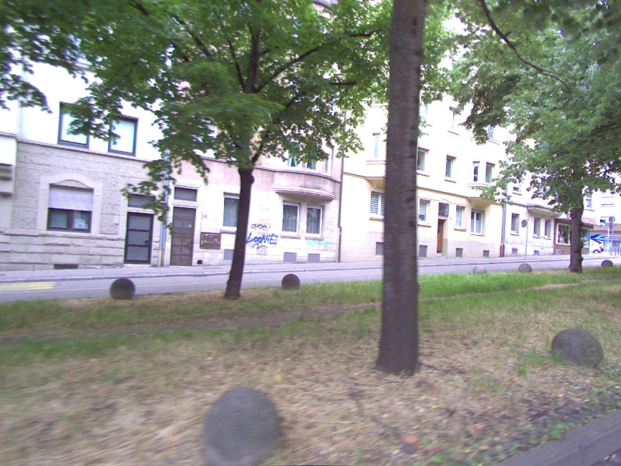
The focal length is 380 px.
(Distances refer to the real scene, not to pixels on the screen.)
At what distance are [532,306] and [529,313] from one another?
0.65 m

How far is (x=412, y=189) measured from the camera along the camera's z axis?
3.44 m

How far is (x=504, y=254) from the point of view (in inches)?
1151

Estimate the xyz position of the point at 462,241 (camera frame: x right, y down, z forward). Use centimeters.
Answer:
(1114, 62, 2792)

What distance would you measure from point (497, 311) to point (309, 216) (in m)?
15.7

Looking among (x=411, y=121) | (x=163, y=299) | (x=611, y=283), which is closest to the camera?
(x=411, y=121)

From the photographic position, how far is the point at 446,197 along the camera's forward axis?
27.2 meters

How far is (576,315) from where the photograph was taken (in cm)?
638

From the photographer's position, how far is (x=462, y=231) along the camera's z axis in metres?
28.0

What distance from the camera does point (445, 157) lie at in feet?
98.5

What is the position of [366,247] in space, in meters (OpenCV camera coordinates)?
(3.42, 0.84, 23.02)

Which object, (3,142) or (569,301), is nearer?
(569,301)

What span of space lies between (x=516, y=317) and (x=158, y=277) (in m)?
10.9

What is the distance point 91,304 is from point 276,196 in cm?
1363

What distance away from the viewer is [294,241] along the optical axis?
2046 centimetres

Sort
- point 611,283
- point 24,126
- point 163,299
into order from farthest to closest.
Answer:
1. point 24,126
2. point 611,283
3. point 163,299

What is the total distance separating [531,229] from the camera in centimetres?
3376

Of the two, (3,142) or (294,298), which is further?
(3,142)

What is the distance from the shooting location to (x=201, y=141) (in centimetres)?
607

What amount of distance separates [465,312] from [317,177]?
1472 cm

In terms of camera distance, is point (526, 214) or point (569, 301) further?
point (526, 214)

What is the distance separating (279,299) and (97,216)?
11.5 m

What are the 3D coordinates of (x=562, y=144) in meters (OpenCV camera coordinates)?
(5.64, -1.90, 8.50)
